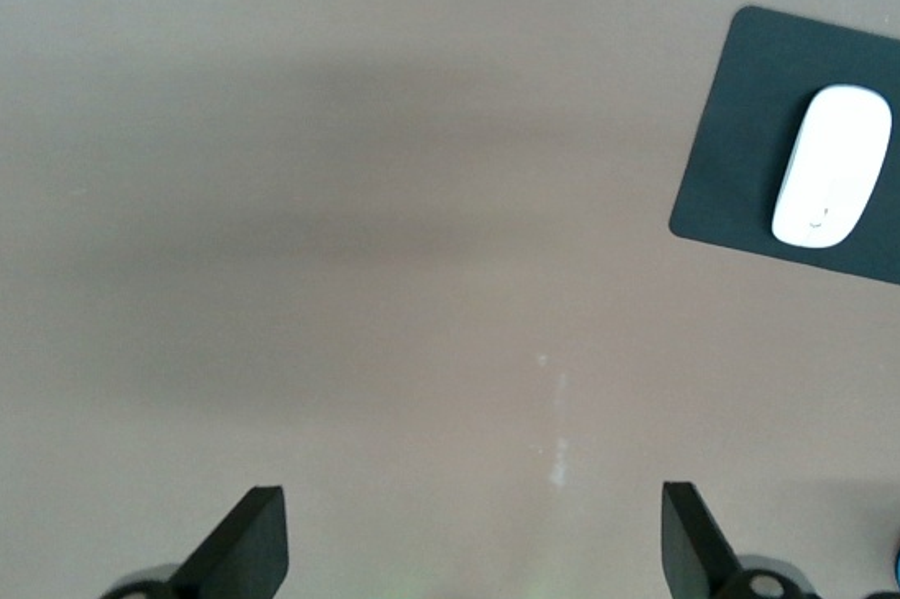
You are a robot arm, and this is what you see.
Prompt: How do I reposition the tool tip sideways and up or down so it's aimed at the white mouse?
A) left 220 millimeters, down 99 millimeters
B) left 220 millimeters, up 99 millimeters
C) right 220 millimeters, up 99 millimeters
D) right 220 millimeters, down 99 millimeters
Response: C

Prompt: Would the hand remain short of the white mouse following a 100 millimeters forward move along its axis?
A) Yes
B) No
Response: A

